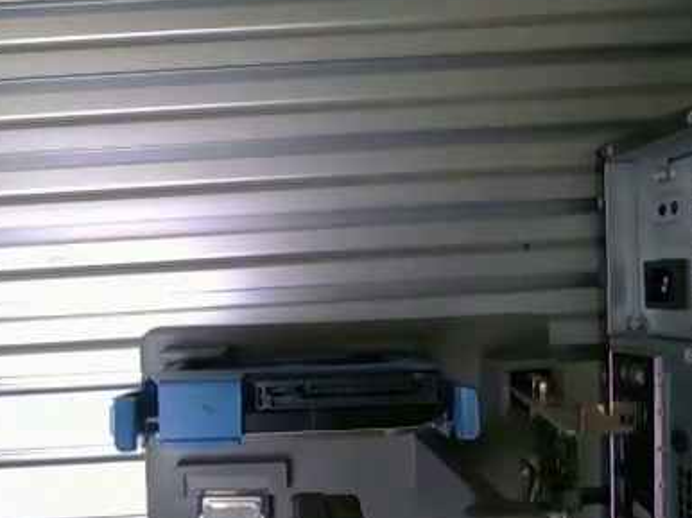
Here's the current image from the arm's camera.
- the point at column 567, row 253 camera range: 39.5 cm
- the point at column 432, row 465 depth beyond the point at column 250, row 402: 11.2 cm
- depth to the point at column 307, row 135: 38.3 cm
- the point at column 330, row 291 vs the point at column 676, row 461 closest: The point at column 676, row 461
